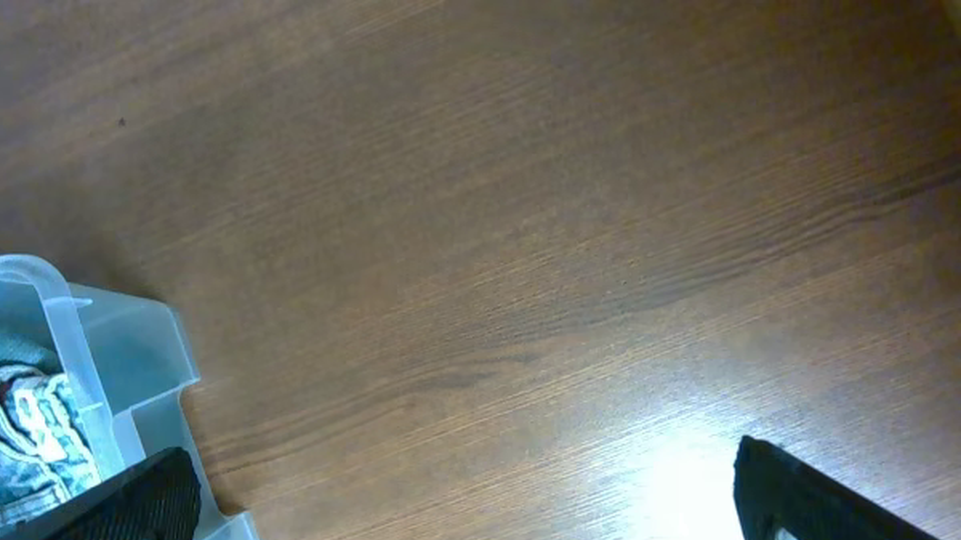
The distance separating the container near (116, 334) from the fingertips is 27.5 centimetres.
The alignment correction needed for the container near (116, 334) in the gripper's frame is 18.9 centimetres left and 7.7 centimetres down.
